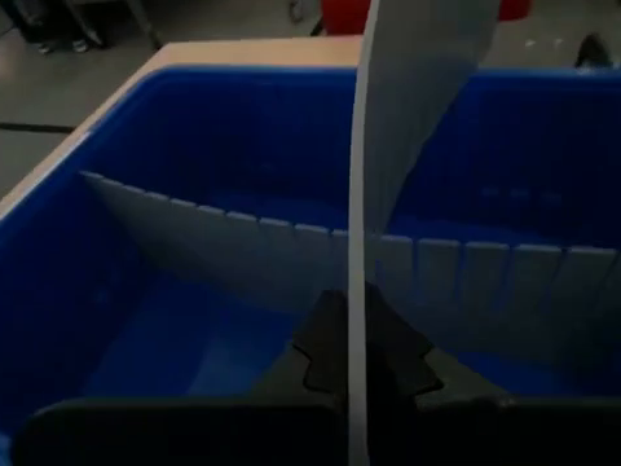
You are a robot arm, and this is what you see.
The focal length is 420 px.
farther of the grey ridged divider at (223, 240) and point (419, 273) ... The grey ridged divider at (223, 240).
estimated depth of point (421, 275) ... 32.2 cm.
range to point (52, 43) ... 324.2 cm.
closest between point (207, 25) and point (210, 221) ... Point (210, 221).
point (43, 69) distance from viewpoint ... 311.9 cm.
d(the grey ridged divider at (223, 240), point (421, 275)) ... 17.8 cm.
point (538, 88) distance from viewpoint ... 35.8 cm.
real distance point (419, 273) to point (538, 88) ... 19.7 cm.
